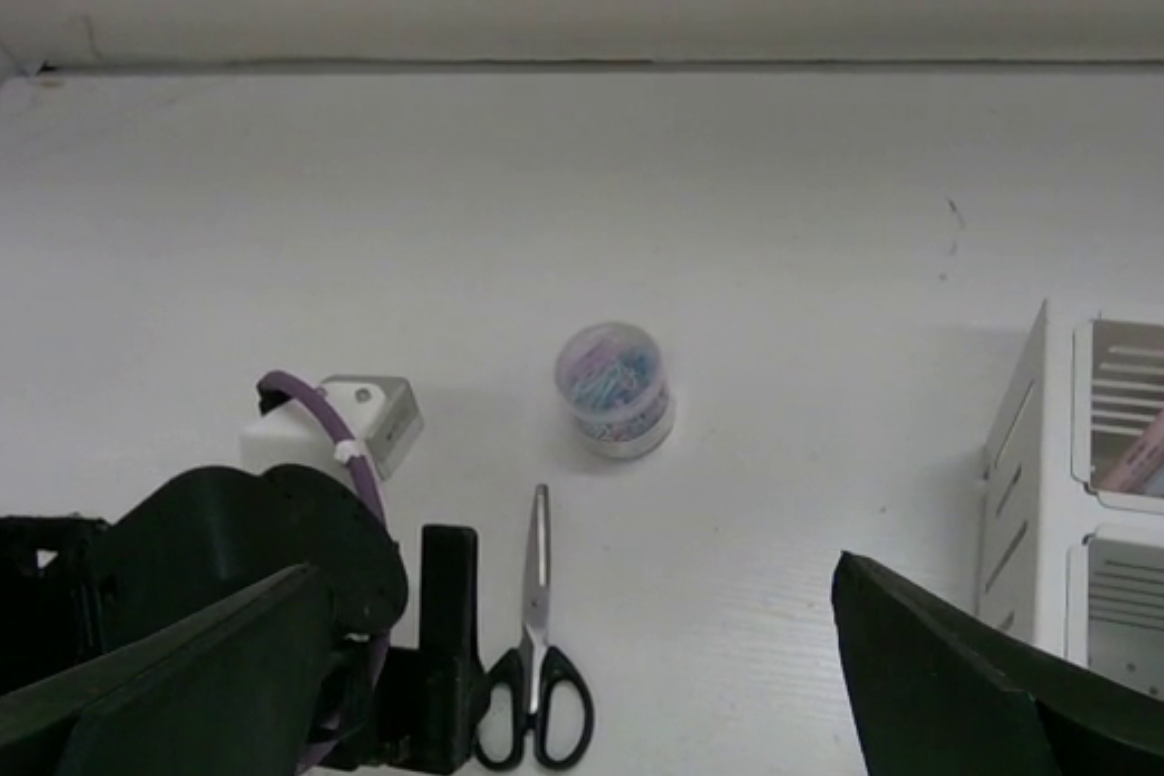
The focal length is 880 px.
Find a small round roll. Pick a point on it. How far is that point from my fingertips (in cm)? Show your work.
Where the fingertips would meet: pixel (579, 579), depth ≈ 14.9 cm
Small round roll: pixel (618, 391), depth ≈ 46.7 cm
Ahead = object depth - fingertip depth = 46.7 - 14.9 = 31.8 cm
Right of the fingertips ≈ 1.0 cm
Down from the fingertips ≈ -5.8 cm
Distance = √(ahead² + right² + down²) = √(31.8² + 1.0² + (-5.8)²) = 32.3 cm
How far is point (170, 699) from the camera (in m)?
0.096
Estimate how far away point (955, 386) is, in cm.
48.0
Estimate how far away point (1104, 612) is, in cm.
36.1
